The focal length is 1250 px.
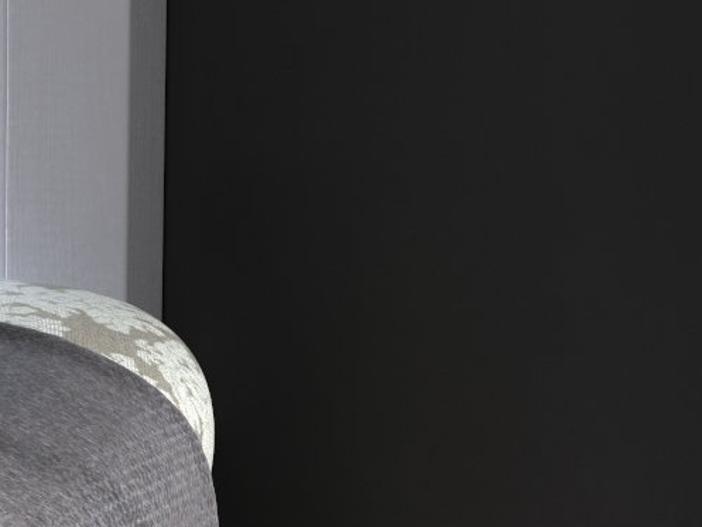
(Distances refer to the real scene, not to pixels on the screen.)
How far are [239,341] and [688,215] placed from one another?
0.67 metres

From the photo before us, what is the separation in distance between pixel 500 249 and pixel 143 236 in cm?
50

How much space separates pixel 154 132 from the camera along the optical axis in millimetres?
1807

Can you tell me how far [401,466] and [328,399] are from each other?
5.7 inches

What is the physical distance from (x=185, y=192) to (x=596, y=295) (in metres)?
0.61

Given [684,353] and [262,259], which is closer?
[684,353]

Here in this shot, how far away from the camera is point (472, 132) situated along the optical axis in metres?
1.75

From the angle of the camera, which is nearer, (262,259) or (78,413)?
(78,413)

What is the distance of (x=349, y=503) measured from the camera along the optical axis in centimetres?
182

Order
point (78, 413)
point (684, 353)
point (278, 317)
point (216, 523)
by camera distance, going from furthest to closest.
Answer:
1. point (278, 317)
2. point (684, 353)
3. point (216, 523)
4. point (78, 413)

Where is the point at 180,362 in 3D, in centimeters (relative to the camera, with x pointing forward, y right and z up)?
(96, -13, -7)

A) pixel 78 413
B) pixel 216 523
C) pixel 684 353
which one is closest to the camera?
pixel 78 413

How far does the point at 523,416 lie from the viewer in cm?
176

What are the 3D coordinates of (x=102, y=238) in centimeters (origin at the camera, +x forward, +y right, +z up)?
(173, -34, 4)

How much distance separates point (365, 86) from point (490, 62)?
182 millimetres

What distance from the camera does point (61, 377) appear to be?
31.4 inches

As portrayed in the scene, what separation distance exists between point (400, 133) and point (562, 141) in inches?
9.0

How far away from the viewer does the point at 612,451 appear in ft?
5.68

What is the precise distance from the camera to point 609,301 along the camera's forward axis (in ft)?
5.64

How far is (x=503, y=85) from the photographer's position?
68.3 inches

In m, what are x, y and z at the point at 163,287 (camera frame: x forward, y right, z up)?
(1.87, -0.28, -0.04)

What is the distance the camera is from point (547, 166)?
1727 millimetres
